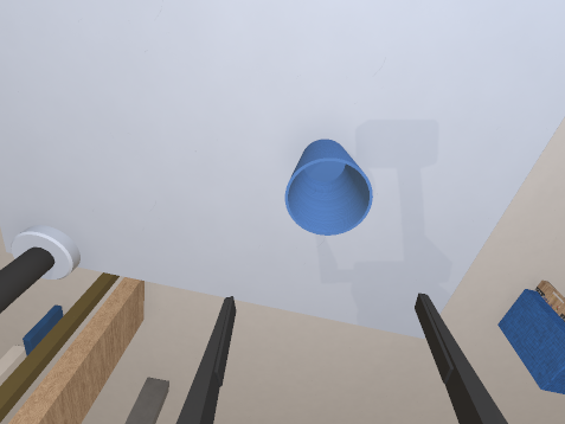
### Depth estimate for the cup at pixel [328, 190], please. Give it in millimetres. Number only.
373

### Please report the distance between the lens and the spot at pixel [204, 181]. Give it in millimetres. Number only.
409

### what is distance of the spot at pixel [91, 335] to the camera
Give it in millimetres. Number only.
1281

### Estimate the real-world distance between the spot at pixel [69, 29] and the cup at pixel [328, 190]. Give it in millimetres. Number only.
342

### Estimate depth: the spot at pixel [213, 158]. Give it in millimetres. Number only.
390

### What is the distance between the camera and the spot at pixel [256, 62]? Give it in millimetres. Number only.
327

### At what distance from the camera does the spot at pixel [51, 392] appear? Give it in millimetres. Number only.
1096

